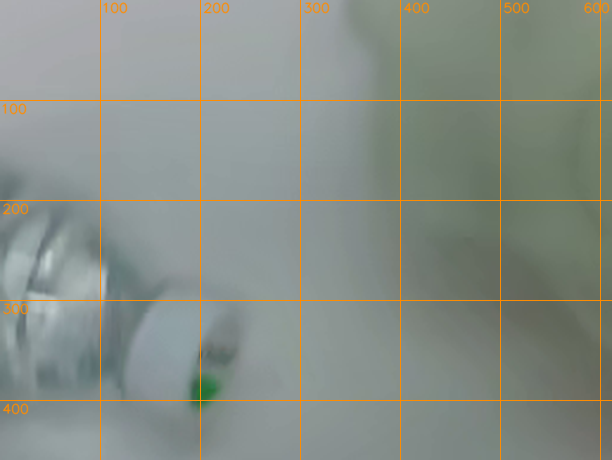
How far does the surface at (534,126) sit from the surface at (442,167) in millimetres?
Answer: 65
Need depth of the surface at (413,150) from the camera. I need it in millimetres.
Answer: 380
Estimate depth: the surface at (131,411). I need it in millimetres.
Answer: 388
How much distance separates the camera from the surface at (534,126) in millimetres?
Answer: 435
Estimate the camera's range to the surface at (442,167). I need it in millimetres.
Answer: 381
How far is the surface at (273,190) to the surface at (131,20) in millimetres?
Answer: 91
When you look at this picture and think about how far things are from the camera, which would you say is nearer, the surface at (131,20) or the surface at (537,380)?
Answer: surface at (537,380)
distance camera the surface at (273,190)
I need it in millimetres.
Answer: 433
